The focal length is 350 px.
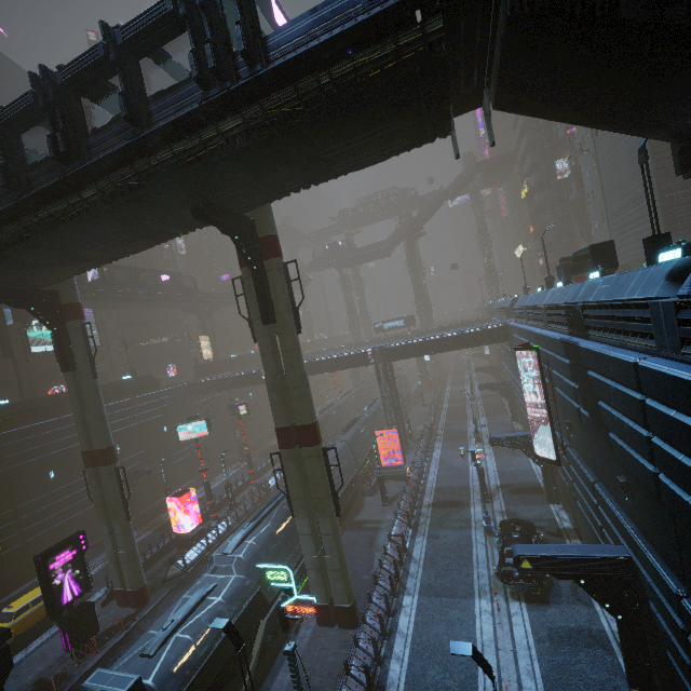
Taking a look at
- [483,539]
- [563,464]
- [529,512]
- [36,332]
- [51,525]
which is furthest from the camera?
[36,332]

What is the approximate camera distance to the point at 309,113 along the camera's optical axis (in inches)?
377

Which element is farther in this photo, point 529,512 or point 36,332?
point 36,332

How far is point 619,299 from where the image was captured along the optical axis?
389 inches

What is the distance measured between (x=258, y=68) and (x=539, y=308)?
1850cm

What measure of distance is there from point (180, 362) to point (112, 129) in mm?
53076

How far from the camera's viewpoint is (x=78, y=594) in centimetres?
1894

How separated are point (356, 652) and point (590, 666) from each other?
8.87 metres

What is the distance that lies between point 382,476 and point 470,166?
194ft

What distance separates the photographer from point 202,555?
2558cm

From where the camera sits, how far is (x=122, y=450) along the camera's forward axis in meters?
36.3

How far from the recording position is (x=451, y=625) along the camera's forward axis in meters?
15.8

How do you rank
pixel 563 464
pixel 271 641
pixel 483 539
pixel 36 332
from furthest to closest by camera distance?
pixel 36 332, pixel 483 539, pixel 563 464, pixel 271 641

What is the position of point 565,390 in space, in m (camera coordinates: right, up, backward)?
(10.04, -2.05, -15.79)

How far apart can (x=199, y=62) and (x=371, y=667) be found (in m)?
22.3

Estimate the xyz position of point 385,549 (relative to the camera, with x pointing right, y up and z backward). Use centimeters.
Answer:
(240, -1207, -2048)

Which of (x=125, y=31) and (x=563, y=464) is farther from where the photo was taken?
(x=563, y=464)

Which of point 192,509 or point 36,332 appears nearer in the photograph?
point 192,509

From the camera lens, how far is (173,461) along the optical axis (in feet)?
136

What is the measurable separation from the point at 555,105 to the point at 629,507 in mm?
12972

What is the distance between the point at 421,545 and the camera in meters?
21.7

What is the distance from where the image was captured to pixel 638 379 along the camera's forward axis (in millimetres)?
8555

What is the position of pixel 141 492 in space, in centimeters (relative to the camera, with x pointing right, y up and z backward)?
(-2203, -1596, -3741)
